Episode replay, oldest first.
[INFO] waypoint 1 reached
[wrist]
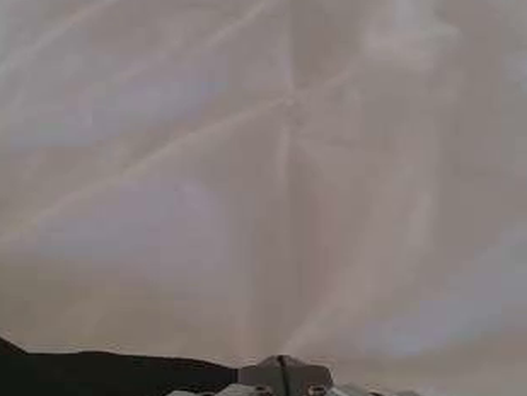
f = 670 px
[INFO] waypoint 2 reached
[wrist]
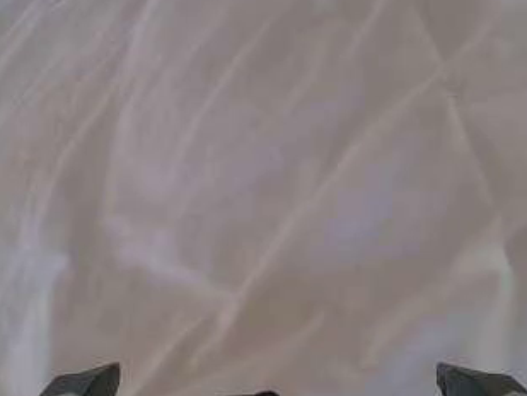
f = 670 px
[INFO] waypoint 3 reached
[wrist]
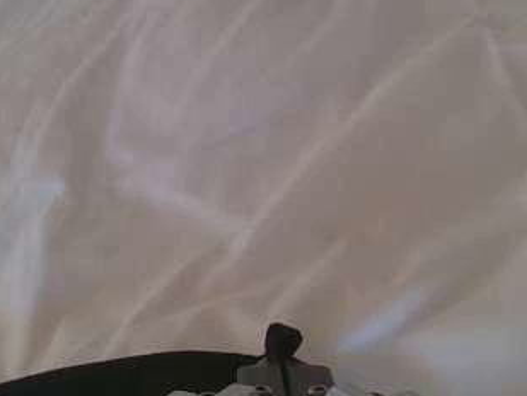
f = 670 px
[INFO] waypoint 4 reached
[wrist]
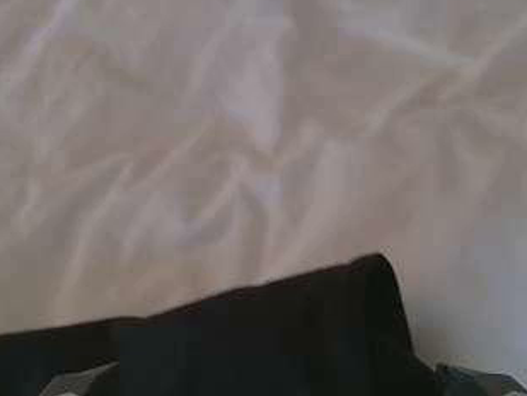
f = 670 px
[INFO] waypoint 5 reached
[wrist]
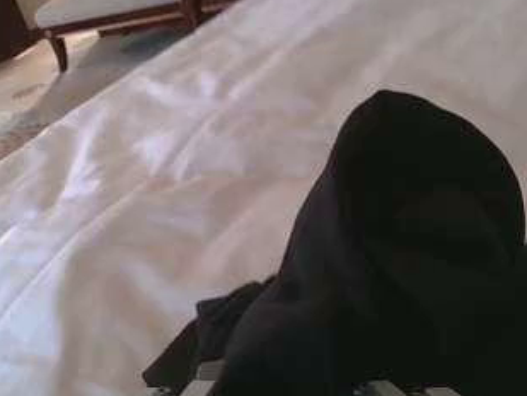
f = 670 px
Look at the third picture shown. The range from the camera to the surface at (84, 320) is 32cm.
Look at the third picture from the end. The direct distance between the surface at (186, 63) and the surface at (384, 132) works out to 19cm.
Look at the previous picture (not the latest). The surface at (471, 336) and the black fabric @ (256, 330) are 9cm apart.
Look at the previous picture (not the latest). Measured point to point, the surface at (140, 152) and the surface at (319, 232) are 17cm apart.
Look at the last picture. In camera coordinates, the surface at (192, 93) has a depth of 71cm.
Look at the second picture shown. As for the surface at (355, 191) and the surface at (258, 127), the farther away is the surface at (258, 127).
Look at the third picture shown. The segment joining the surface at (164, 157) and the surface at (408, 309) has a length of 21cm.
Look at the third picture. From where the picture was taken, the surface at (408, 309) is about 23cm away.
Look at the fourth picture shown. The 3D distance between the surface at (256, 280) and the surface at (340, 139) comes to 11cm.
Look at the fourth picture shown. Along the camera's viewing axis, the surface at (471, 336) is 27cm out.
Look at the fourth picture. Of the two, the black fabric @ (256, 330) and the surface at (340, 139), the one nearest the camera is the black fabric @ (256, 330).
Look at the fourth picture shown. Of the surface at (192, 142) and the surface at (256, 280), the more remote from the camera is the surface at (192, 142).
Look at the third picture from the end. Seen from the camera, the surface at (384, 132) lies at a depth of 32cm.
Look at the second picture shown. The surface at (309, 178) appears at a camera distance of 37cm.
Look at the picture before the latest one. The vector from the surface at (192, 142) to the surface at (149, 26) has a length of 17cm.
